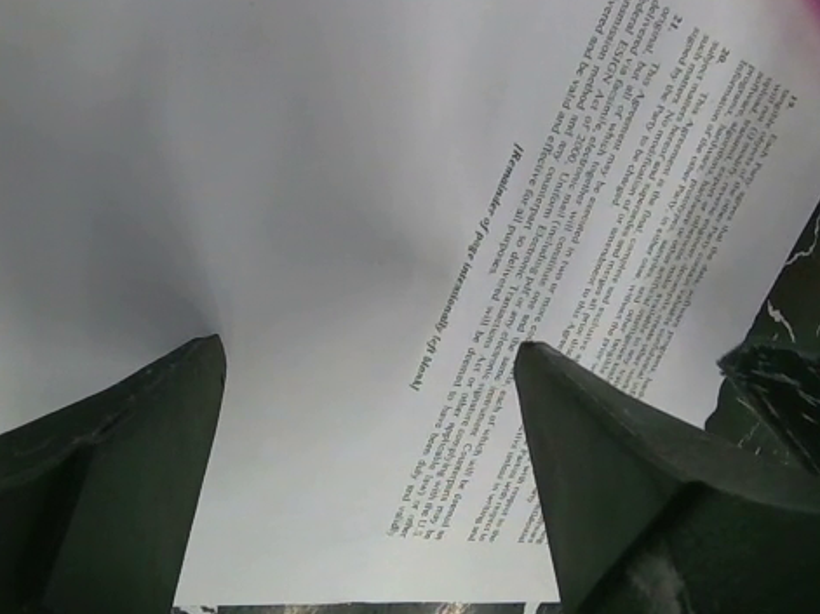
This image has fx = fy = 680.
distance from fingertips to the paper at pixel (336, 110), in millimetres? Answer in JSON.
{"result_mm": 54}

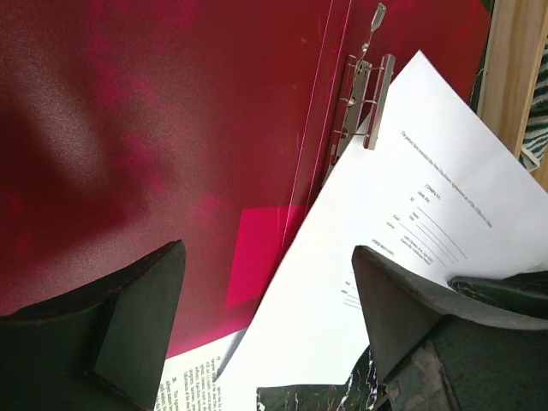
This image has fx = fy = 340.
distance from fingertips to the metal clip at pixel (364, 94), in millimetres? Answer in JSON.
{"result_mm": 159}

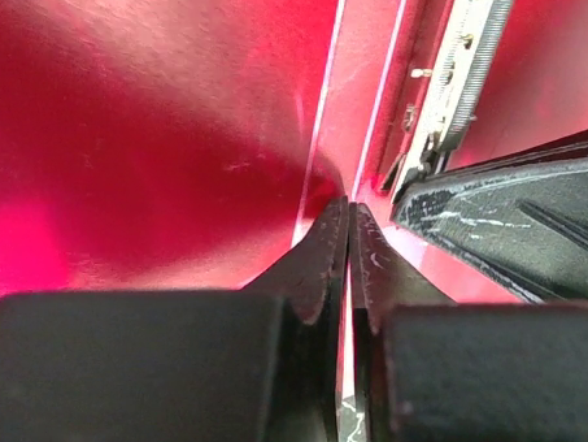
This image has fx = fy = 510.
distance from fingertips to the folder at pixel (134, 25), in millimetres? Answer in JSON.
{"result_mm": 81}

